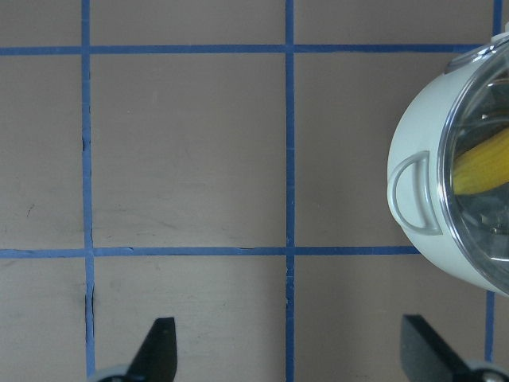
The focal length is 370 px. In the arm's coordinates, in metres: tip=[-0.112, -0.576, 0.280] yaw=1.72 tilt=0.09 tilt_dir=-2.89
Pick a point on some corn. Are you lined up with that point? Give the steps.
Corn: pixel (481, 169)
Spot straight below the gripper: (269, 237)
Offset right in the image ≈ 0.199 m
Offset up in the image ≈ 0.074 m
Image right, in the arm's axes = (cos(yaw), sin(yaw)) = (cos(1.72), sin(1.72)) = (-0.149, 0.989)
Image up, in the arm's axes = (-sin(yaw), cos(yaw)) = (-0.989, -0.149)
Move = offset right × image right + offset up × image up = 0.199 × (-0.149, 0.989) + 0.074 × (-0.989, -0.149) = (-0.103, 0.186) m
Target = tip + move = (-0.112, -0.576) + (-0.103, 0.186) = (-0.215, -0.390) m
Distance to move = √((-0.103)² + 0.186²) = 0.213 m
Lined up (within 0.02 m)? 0.213 ≥ 0.02, so no
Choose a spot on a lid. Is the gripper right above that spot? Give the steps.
Lid: pixel (474, 141)
Spot straight below the gripper: (269, 237)
Offset right in the image ≈ 0.211 m
Offset up in the image ≈ 0.105 m
Image right, in the arm's axes = (cos(yaw), sin(yaw)) = (cos(1.72), sin(1.72)) = (-0.149, 0.989)
Image up, in the arm's axes = (-sin(yaw), cos(yaw)) = (-0.989, -0.149)
Move = offset right × image right + offset up × image up = 0.211 × (-0.149, 0.989) + 0.105 × (-0.989, -0.149) = (-0.135, 0.193) m
Target = tip + move = (-0.112, -0.576) + (-0.135, 0.193) = (-0.247, -0.383) m
Distance to move = √((-0.135)² + 0.193²) = 0.236 m
Lined up (within 0.02 m)? 0.236 ≥ 0.02, so no
